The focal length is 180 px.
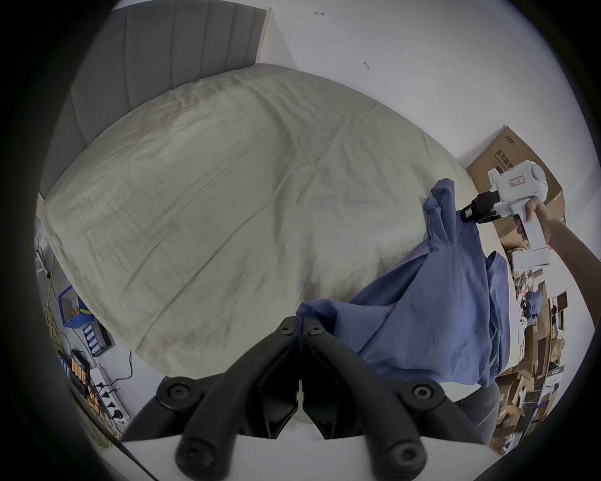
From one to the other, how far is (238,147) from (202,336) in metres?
0.250

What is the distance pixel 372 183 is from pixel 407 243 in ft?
0.387

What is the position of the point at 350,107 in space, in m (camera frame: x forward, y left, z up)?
(0.470, -0.165, 0.445)

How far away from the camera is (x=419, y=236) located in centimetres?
25.8

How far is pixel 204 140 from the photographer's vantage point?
0.225 metres

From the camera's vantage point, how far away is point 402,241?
238 mm

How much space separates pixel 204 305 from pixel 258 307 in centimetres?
4.9

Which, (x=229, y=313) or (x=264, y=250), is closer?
(x=229, y=313)

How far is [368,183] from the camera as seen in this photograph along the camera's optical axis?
276mm

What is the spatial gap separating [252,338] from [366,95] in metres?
1.109

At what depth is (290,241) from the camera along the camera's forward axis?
0.187m

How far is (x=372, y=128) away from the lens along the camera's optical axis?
424mm

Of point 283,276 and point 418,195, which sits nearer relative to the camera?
point 283,276

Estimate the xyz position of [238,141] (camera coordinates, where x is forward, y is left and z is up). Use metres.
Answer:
(0.240, 0.097, 0.156)

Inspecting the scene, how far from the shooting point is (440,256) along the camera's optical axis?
0.252m

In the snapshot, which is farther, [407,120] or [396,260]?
[407,120]

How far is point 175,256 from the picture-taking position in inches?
5.65
